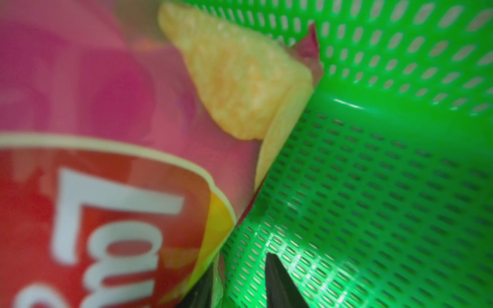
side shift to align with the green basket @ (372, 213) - right 8.5 centimeters
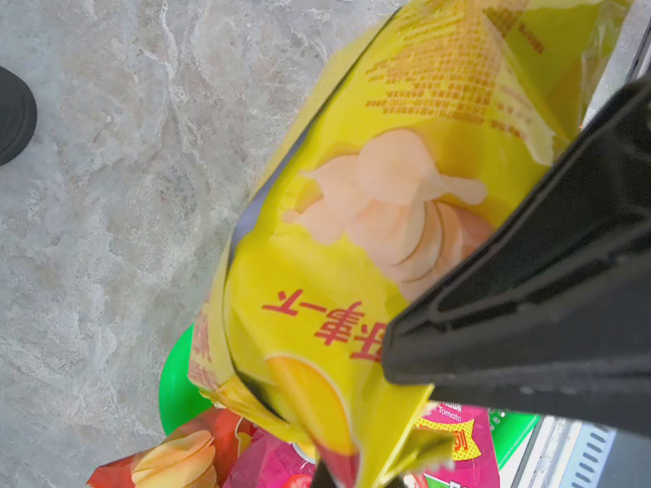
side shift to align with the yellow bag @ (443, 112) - right 2.4 centimeters
